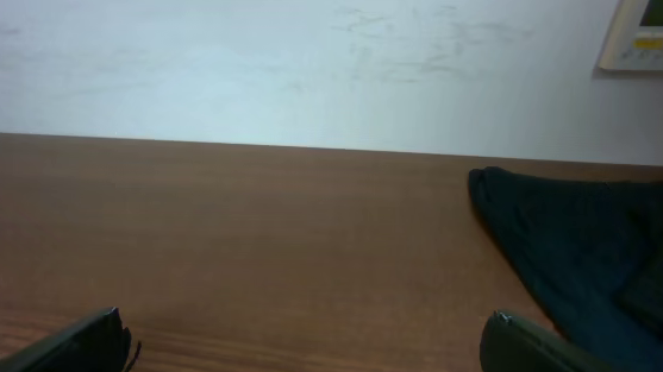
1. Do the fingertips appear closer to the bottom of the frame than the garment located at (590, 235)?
Yes.
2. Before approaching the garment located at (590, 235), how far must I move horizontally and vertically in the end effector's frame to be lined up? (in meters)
It's 0.298m to the right and 0.141m down.
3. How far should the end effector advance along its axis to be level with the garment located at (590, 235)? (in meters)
I'd say 0.273m.
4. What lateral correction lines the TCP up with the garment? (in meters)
Around 0.298m to the right.
